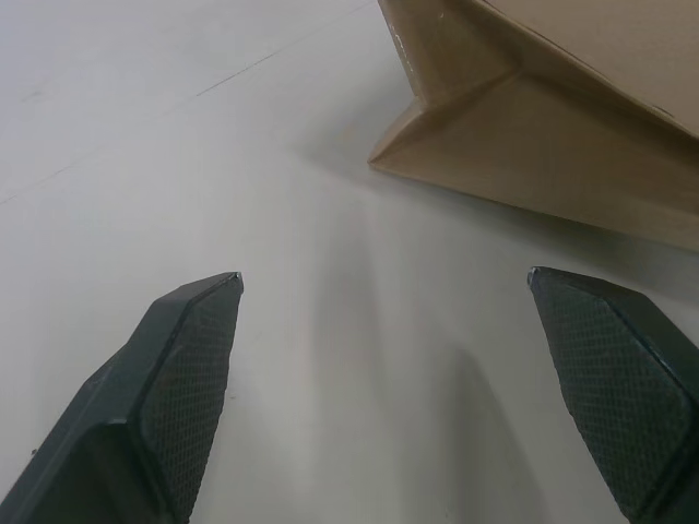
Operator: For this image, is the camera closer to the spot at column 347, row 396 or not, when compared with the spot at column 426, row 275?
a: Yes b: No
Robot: a
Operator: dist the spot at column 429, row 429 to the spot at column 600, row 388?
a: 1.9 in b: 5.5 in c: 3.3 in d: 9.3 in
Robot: a
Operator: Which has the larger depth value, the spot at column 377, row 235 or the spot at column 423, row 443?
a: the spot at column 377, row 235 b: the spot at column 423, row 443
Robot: a
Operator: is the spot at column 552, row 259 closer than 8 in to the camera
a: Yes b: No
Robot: a
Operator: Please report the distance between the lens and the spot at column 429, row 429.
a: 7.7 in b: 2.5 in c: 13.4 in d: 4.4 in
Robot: d
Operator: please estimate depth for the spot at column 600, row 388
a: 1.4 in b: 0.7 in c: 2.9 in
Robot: c
